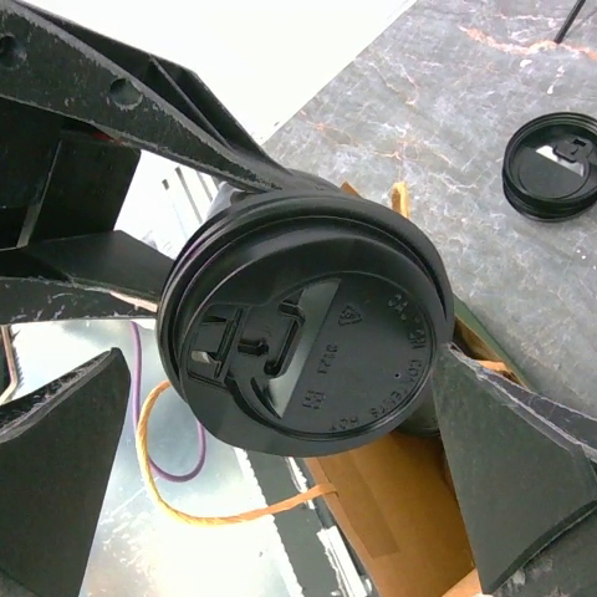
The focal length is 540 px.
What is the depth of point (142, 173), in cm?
88.4
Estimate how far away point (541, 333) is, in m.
0.49
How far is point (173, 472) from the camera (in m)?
0.68
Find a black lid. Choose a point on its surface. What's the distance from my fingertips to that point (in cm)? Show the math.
Where the fingertips would meet: pixel (278, 361), depth ≈ 15.0 cm
Black lid: pixel (560, 158), depth ≈ 48.7 cm
Forward = object depth - fingertip depth = 48.7 - 15.0 = 33.7 cm
Right of the fingertips ≈ 25.3 cm
Down from the fingertips ≈ -14.6 cm
Total distance = √(forward² + right² + down²) = √(33.7² + 25.3² + (-14.6)²) = 44.6 cm
